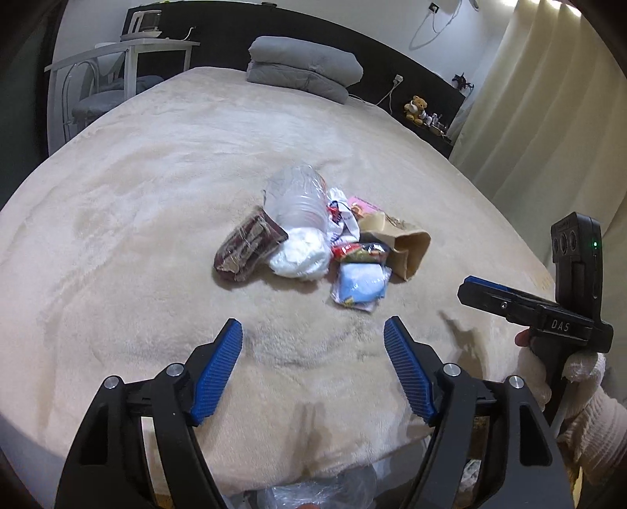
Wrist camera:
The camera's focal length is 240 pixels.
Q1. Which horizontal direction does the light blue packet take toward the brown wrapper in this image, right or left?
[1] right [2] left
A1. 2

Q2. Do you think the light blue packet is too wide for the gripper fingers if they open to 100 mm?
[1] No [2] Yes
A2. 1

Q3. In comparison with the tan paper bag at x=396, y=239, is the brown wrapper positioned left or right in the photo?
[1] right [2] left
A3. 2

